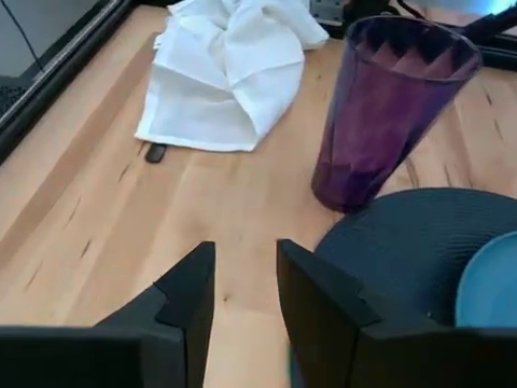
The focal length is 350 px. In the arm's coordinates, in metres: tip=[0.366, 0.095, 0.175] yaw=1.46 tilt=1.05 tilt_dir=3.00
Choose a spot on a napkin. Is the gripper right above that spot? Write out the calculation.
Napkin: at (231, 44)
Where the gripper would land: (216, 386)
Offset right in the picture: about 0.013 m
Offset up in the picture: about 0.366 m
Picture right, in the arm's axes = (cos(yaw), sin(yaw)) = (cos(1.46), sin(1.46)) = (0.111, 0.994)
Picture up, in the arm's axes = (-sin(yaw), cos(yaw)) = (-0.994, 0.111)
Move = offset right * picture right + offset up * picture up = 0.013 * (0.111, 0.994) + 0.366 * (-0.994, 0.111) = (-0.362, 0.054) m
Goal = tip + move = (0.366, 0.095) + (-0.362, 0.054) = (0.004, 0.149) m
Distance to move = sqrt((-0.362)^2 + 0.054^2) = 0.366 m
Lined up (within 0.02 m)? 0.366 >= 0.02, so no
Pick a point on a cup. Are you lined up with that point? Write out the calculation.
Cup: at (410, 64)
Where the gripper would land: (216, 386)
Offset right in the picture: about 0.145 m
Offset up in the picture: about 0.201 m
Picture right, in the arm's axes = (cos(yaw), sin(yaw)) = (cos(1.46), sin(1.46)) = (0.111, 0.994)
Picture up, in the arm's axes = (-sin(yaw), cos(yaw)) = (-0.994, 0.111)
Move = offset right * picture right + offset up * picture up = 0.145 * (0.111, 0.994) + 0.201 * (-0.994, 0.111) = (-0.184, 0.166) m
Goal = tip + move = (0.366, 0.095) + (-0.184, 0.166) = (0.182, 0.261) m
Distance to move = sqrt((-0.184)^2 + 0.166^2) = 0.248 m
Lined up (within 0.02 m)? 0.248 >= 0.02, so no
